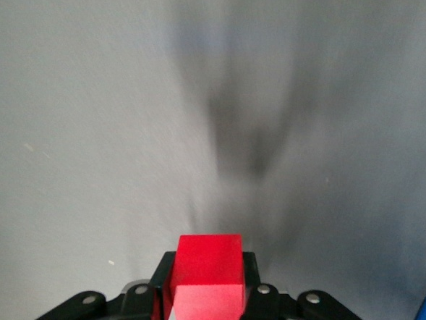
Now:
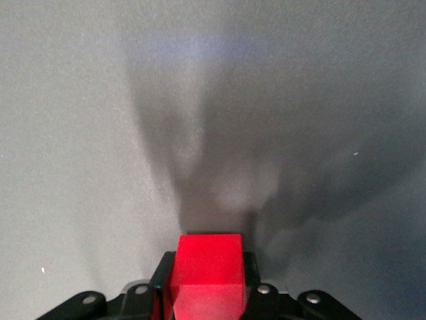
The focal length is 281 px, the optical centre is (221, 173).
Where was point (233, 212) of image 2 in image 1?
[247, 217]
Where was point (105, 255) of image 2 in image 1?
[156, 250]
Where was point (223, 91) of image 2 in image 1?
[242, 145]
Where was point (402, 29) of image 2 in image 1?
[346, 111]
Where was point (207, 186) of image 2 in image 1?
[231, 201]
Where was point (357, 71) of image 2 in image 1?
[323, 133]
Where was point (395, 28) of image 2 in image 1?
[342, 111]
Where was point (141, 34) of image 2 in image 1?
[193, 114]
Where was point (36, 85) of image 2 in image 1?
[122, 143]
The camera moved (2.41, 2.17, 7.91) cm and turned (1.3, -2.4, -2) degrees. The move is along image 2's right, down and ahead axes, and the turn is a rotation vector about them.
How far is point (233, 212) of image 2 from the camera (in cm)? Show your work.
Match in image 1: (247, 217)
Lens distortion: small
Corrected for the turn = (247, 217) rotated by (-1.3, 2.4, 2) degrees = (257, 225)
Disparity in x = 257 − 233 = 24 px
Pixels from centre = 257 − 221 = 36 px
Depth = (focal length × move right − pixels from centre × move ahead) ÷ disparity = (281 × 2.41 − 36 × 7.91) ÷ 24 = (677.21 − 284.76) ÷ 24 = 392.45 ÷ 24 = 16.4 cm
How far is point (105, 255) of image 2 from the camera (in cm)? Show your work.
Match in image 1: (156, 250)
Lens distortion: small
Corrected for the turn = (156, 250) rotated by (-1.3, 2.4, 2) degrees = (165, 254)
Disparity in x = 165 − 105 = 60 px
Pixels from centre = 165 − 221 = -56 px
Depth = (focal length × move right − pixels from centre × move ahead) ÷ disparity = (281 × 2.41 − (-56) × 7.91) ÷ 60 = (677.21 − (-442.96)) ÷ 60 = 1120.17 ÷ 60 = 18.7 cm
